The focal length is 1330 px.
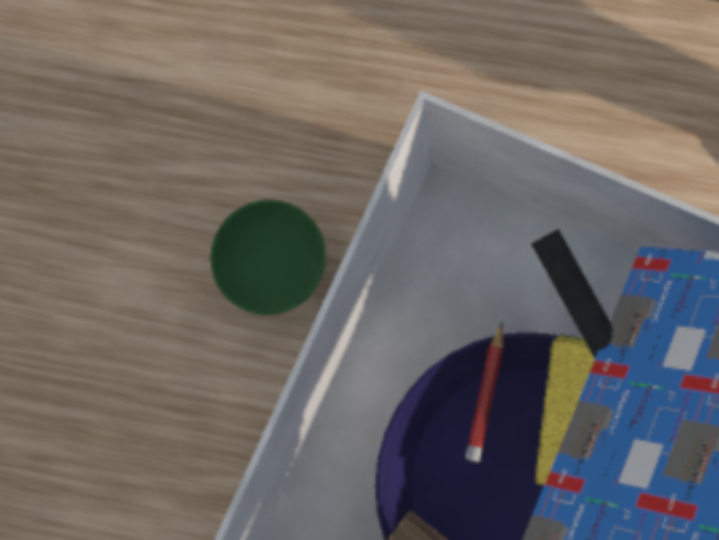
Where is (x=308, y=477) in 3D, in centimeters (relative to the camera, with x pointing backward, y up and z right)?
(-109.8, -16.9, -4.1)

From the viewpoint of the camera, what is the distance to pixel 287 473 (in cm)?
107.8

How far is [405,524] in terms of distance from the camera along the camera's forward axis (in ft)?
3.276

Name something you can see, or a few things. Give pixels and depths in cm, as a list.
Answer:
- bowl (268, 258): 112.2 cm

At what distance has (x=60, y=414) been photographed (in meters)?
1.123

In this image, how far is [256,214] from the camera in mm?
1119

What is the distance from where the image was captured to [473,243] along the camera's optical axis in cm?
111.0

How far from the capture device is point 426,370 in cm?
105.6

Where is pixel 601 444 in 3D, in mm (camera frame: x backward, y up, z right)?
(-856, -111, 155)

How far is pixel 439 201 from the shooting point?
3.665 feet

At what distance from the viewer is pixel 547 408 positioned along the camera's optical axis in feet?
3.348
